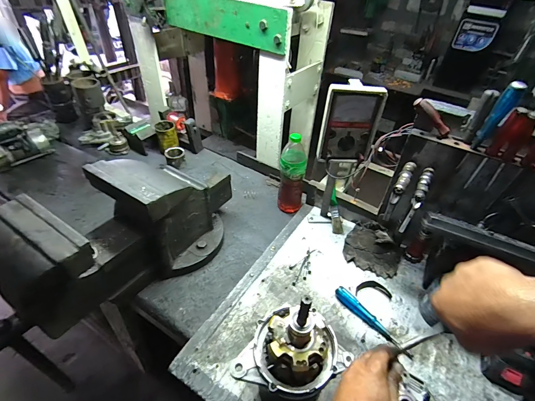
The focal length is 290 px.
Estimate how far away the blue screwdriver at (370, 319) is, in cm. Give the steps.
Edge pixels: (335, 289), (397, 342)
Physical size across the view ≈ 18.1 cm
Size in the image = sqrt((397 - 335)^2 + (342 - 289)^2) = 82 px
Depth = focal length * physical size / size in the image = 290 * 18.1 / 82 = 64.0 cm
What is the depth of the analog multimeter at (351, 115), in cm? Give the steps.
Edge pixels: (358, 79), (341, 160)
Physical size across the view ≈ 18.6 cm
Size in the image = sqrt((358 - 341)^2 + (160 - 79)^2) = 83 px
Depth = focal length * physical size / size in the image = 290 * 18.6 / 83 = 65.0 cm
